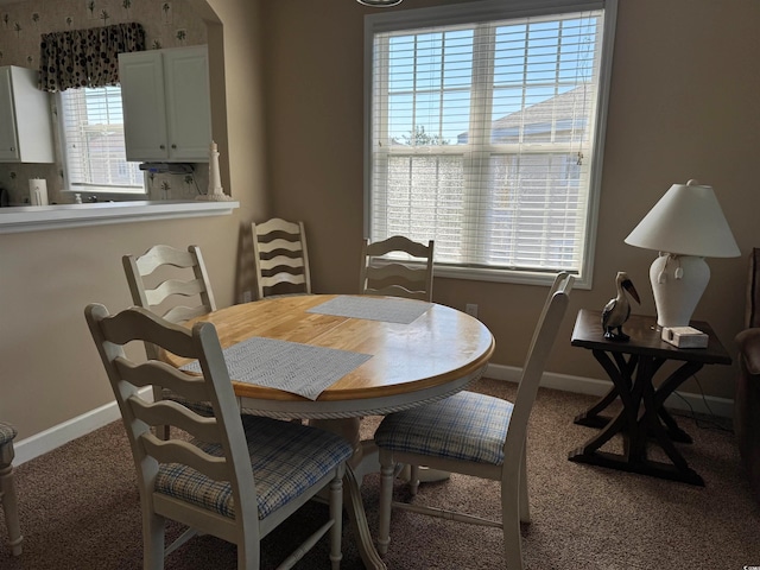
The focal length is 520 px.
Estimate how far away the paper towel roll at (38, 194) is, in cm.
434.0
